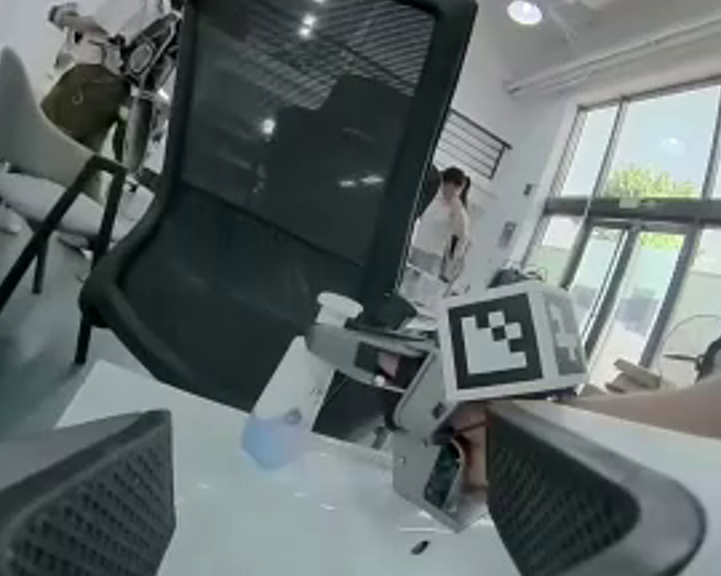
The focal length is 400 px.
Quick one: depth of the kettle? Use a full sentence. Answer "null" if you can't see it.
null
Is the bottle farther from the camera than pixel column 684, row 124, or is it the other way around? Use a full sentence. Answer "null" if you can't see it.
Of the bottle and pixel column 684, row 124, the more distant from the viewpoint is pixel column 684, row 124.
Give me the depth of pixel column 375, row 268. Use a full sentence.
The z-distance from the camera to pixel column 375, row 268 is 46.0 centimetres.
